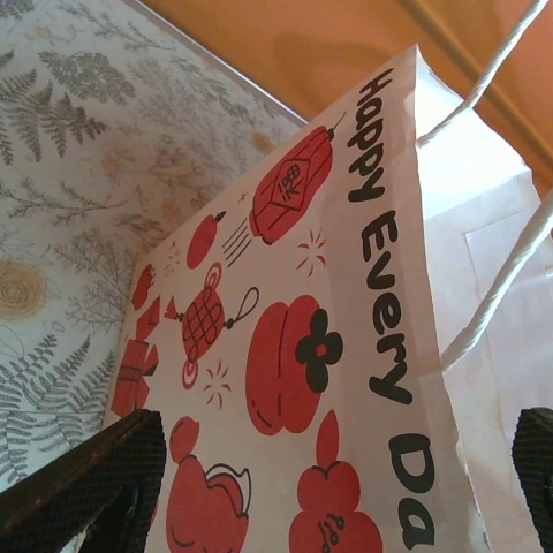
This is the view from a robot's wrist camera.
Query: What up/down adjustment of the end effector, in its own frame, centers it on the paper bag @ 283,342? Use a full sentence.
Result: The up/down move of the end effector in its own frame that lines it up with the paper bag @ 283,342 is 0.030 m down.
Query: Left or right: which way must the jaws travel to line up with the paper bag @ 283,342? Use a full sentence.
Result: Measured against the claw, the paper bag @ 283,342 lies left.
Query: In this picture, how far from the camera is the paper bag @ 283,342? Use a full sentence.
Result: From the look of it, the paper bag @ 283,342 is 0.177 m from the camera.
